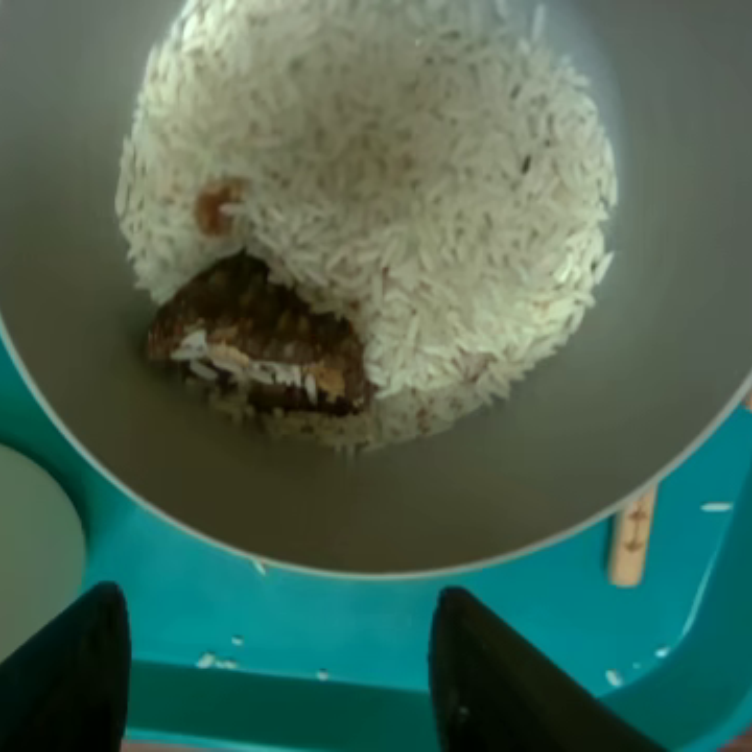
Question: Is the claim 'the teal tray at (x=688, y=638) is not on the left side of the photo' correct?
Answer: Yes.

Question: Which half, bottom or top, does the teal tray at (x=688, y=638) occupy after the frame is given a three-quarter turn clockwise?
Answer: Top.

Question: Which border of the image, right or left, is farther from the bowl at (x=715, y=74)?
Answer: Left.

